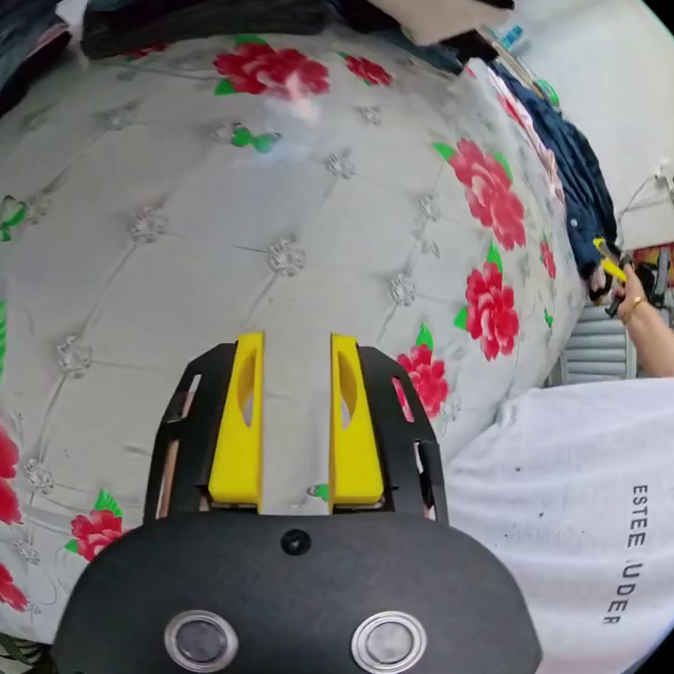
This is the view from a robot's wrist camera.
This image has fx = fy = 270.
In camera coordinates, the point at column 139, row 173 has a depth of 18.4 cm.
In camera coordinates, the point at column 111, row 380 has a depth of 17.2 cm.
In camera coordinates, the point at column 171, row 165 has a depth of 19.7 cm.
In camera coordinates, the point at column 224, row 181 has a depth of 22.0 cm.
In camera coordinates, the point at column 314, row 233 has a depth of 25.5 cm.
